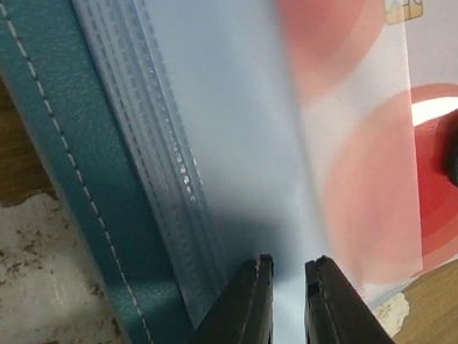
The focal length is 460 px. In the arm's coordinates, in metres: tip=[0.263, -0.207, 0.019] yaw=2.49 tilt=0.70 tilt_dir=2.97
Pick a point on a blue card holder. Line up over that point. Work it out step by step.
Blue card holder: pixel (26, 19)
Where the gripper would land: (284, 285)
Gap right in the image ~ -0.043 m
Gap up in the image ~ 0.054 m
Image right, in the arm's axes = (cos(yaw), sin(yaw)) = (cos(2.49), sin(2.49)) = (-0.795, 0.606)
Image up, in the arm's axes = (-sin(yaw), cos(yaw)) = (-0.606, -0.795)
Move = gap right * image right + gap up * image up = -0.043 * (-0.795, 0.606) + 0.054 * (-0.606, -0.795) = (0.001, -0.069) m
Target = tip + move = (0.263, -0.207) + (0.001, -0.069) = (0.264, -0.276) m
Distance to move = sqrt(0.001**2 + (-0.069)**2) = 0.069 m
Lined up before moving (within 0.02 m)? 0.069 >= 0.02, so no
